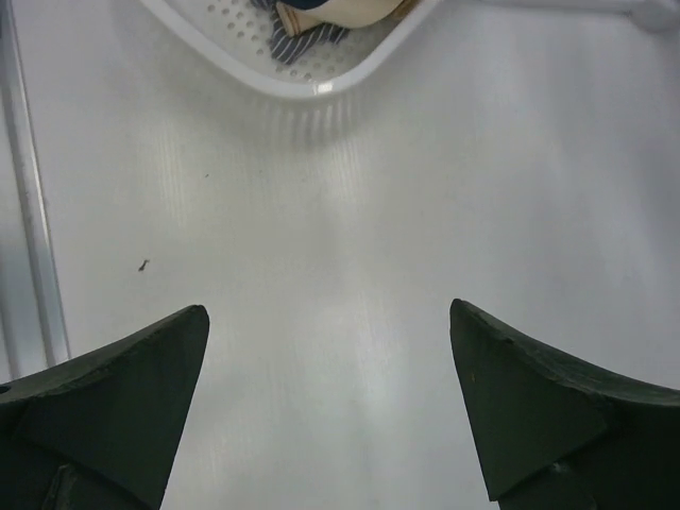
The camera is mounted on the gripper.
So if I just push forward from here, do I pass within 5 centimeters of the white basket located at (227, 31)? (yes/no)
No.

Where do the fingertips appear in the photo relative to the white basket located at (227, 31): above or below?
Below.

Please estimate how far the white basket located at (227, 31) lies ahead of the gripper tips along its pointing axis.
28.7 centimeters.

